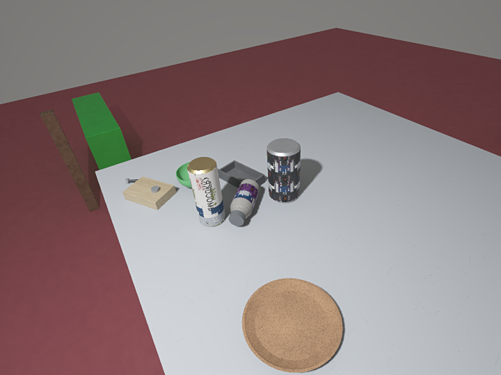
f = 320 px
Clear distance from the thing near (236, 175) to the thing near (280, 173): 28 mm
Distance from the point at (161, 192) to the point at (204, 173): 191 mm
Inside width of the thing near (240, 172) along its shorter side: 46 mm
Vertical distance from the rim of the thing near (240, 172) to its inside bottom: 17 mm
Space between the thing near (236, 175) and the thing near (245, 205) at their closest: 5 mm
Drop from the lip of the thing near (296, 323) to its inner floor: 8 mm
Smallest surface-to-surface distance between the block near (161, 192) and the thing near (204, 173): 98 mm
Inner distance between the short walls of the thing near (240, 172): 91 mm
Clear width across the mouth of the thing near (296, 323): 133 mm
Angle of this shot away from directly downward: 53 degrees
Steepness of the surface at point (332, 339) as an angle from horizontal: 28 degrees
